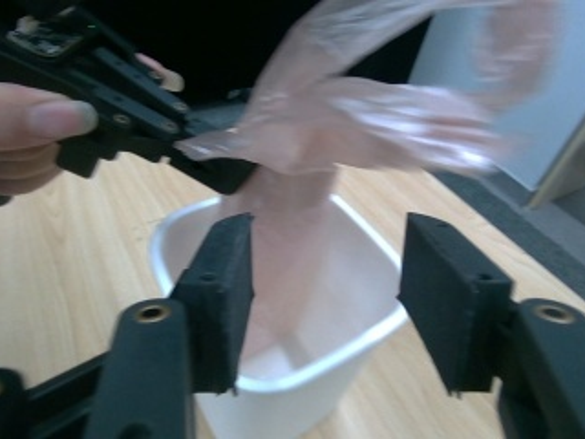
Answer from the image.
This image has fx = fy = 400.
### Pixel (24, 90): less than 30 cm from camera?
yes

### What's the range from the camera to pixel (94, 139)?
roughly 16.7 cm

### Could you estimate how far pixel (556, 139) is from the camera?
roughly 136.3 cm

### Is pixel (185, 187) less than 120 cm from the camera?
yes

